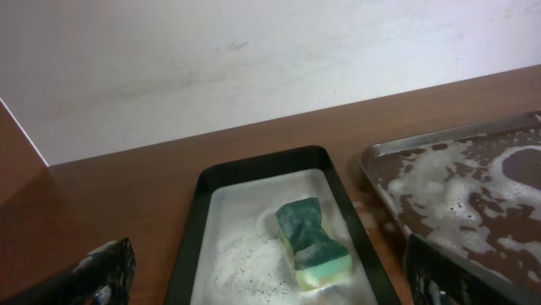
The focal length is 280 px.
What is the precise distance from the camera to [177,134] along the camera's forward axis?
2.082 feet

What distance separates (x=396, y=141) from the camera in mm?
420

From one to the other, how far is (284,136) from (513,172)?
0.35 metres

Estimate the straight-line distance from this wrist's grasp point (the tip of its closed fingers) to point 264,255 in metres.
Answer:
0.22

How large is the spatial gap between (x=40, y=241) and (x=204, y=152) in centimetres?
29.2

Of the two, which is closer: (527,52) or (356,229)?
(356,229)

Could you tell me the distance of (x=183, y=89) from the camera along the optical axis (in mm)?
584

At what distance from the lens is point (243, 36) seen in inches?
21.28

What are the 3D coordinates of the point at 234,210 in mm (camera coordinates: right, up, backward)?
(-50, -78, -375)

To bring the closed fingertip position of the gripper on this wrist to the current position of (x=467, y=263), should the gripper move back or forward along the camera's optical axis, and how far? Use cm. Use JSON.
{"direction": "back", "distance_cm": 2.4}

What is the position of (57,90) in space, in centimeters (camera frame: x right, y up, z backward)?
(-45.3, 13.3, -57.4)

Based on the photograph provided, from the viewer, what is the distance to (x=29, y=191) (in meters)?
0.56

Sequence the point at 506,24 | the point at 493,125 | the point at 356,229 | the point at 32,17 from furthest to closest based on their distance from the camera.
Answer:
the point at 506,24 > the point at 32,17 > the point at 493,125 > the point at 356,229

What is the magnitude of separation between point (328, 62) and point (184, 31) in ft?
0.97

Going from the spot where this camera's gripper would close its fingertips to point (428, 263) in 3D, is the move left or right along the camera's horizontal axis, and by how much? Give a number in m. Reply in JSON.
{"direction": "right", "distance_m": 0.048}

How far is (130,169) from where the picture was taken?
1.822 ft

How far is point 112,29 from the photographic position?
0.52 metres

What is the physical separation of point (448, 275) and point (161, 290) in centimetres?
29.9

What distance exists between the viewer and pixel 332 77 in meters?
0.59

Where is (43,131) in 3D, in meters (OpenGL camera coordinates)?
(-0.517, 0.048, -0.616)

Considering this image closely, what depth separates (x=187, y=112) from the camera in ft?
2.00

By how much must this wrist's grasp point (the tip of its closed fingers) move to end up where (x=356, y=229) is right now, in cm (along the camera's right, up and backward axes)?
(9.0, -4.5, -18.9)

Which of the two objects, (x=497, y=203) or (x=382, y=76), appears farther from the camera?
(x=382, y=76)

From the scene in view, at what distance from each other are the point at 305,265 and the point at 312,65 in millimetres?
437

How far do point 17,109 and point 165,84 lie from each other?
0.33 meters

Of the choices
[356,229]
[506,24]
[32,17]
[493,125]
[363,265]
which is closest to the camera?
[363,265]

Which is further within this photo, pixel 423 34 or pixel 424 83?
pixel 424 83
